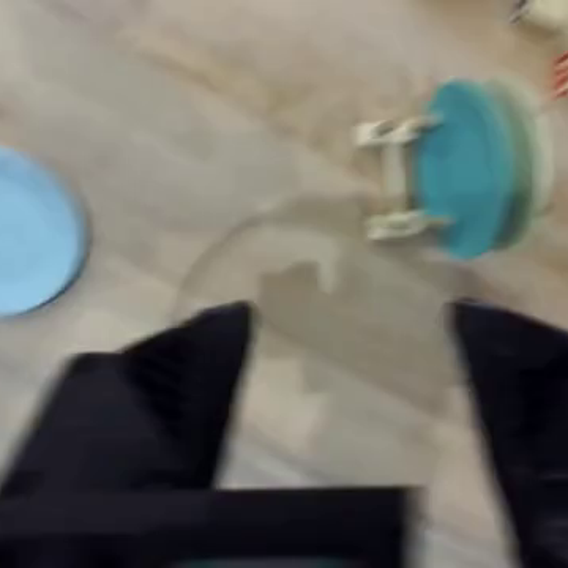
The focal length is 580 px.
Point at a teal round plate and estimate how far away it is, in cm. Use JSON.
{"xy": [463, 149], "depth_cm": 36.7}
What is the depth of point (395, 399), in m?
0.45
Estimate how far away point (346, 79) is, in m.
0.42
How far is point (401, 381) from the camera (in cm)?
45.0
